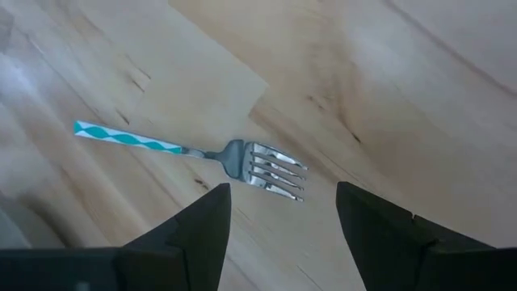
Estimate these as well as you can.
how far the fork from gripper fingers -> 3.5 centimeters
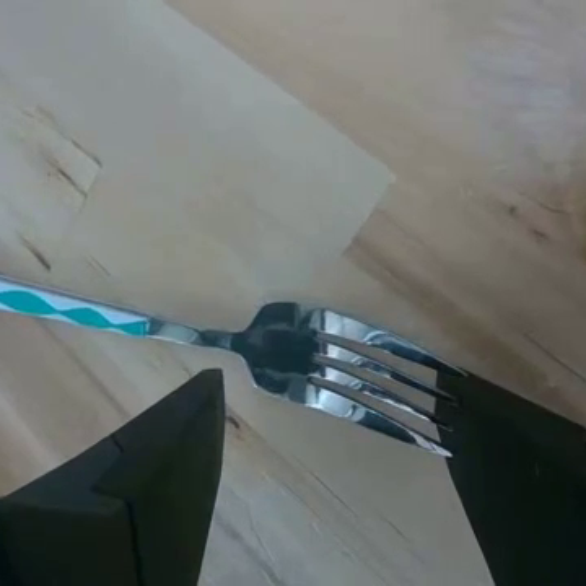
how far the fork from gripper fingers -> 1.0 centimeters
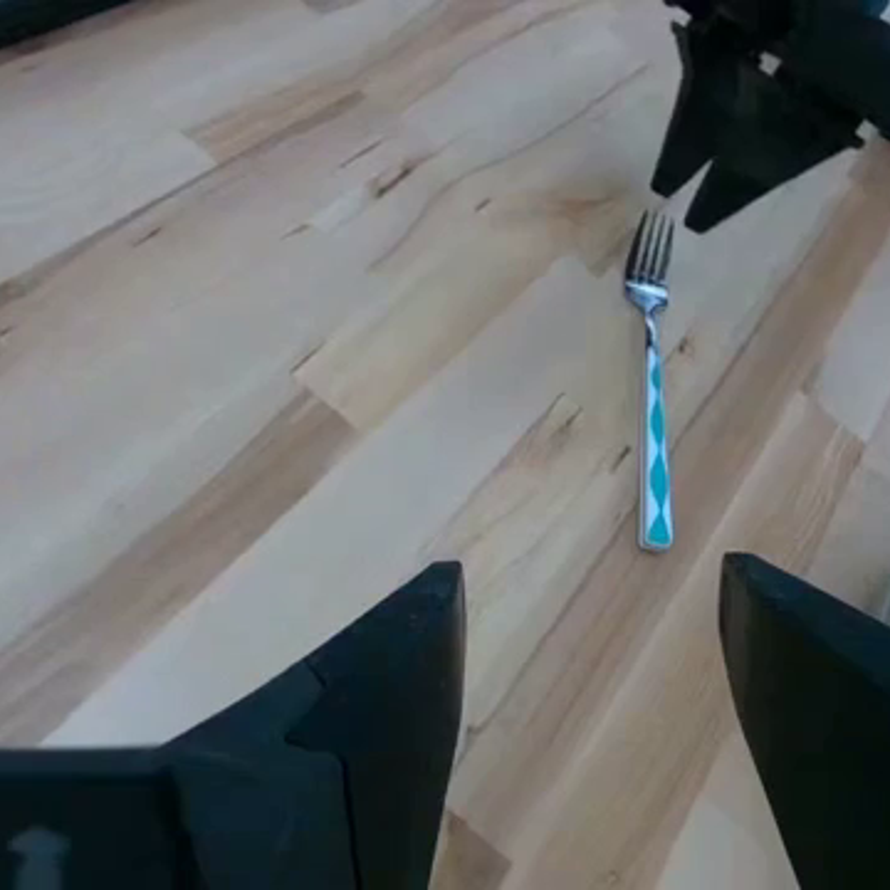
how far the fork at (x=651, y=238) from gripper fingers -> 33.9 centimeters
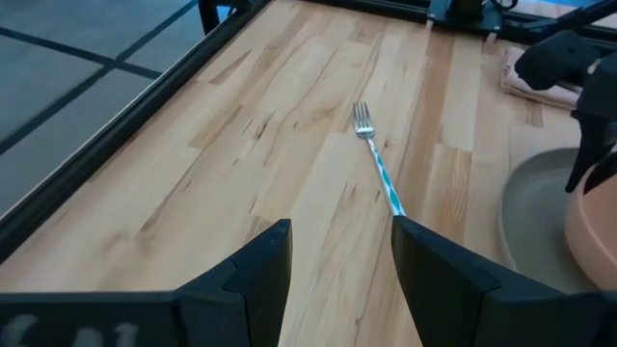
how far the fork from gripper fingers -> 31.6 centimeters
